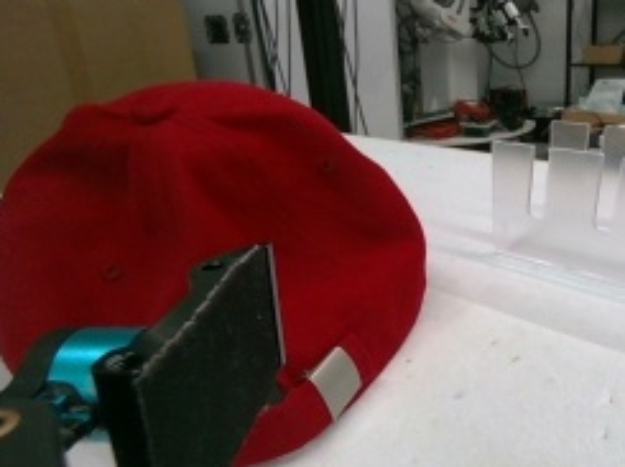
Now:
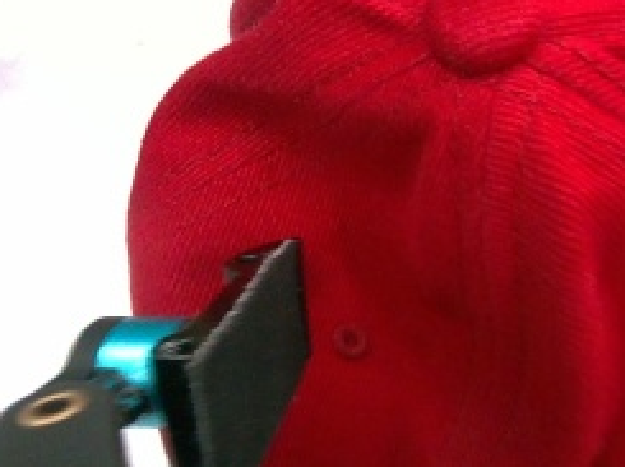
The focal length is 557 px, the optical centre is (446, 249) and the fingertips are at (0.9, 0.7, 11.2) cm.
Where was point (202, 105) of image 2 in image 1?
[40, 165]
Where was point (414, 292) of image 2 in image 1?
[134, 231]
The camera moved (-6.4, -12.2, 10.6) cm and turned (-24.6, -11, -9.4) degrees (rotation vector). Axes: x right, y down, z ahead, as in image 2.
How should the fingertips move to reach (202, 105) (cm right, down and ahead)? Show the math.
Match in image 1: (40, 165)
Lens distortion: small
With the camera's turn undone = (40, 165) rotated by (24.6, 11, 9.4) degrees = (166, -153)
Shift in y = -153 - 105 = -258 px
Pixels from centre = -153 - 249 = -402 px
Depth = (focal length * move down - pixels from centre * move ahead) / shift = (557 * (-12.2) - (-402) * 10.6) / (-258) = (-6795.4 - (-4261.2)) / (-258) = -2534.2 / (-258) = 9.8 cm
Right of the camera = (x - centre x) * depth / focal length = (202 - 446) * 9.8 / 557 = -4.3 cm
Down from the camera = (y - centre y) * depth / focal length = (105 - 249) * 9.8 / 557 = -2.5 cm
From the fingertips = (right, down, depth) - fingertips = (-4.3, -2.5, 9.8) - (0.9, 0.7, 11.2) = (-5.2, -3.2, -1.4) cm
Would the fingertips close on that exact spot? no
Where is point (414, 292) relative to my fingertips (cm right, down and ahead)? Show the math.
Match in image 1: (134, 231)
Lens distortion: small
With the camera's turn undone = (134, 231) rotated by (24.6, 11, 9.4) degrees = (261, -62)
Shift in y = -62 - 292 = -354 px
Pixels from centre = -62 - 249 = -311 px
Depth = (focal length * move down - pixels from centre * move ahead) / shift = (557 * (-12.2) - (-311) * 10.6) / (-354) = (-6795.4 - (-3296.6)) / (-354) = -3498.8 / (-354) = 9.9 cm
Right of the camera = (x - centre x) * depth / focal length = (414 - 446) * 9.9 / 557 = -0.6 cm
Down from the camera = (y - centre y) * depth / focal length = (292 - 249) * 9.9 / 557 = 0.8 cm
From the fingertips = (right, down, depth) - fingertips = (-0.6, 0.8, 9.9) - (0.9, 0.7, 11.2) = (-1.5, 0.1, -1.3) cm
Would the fingertips close on that exact spot? yes
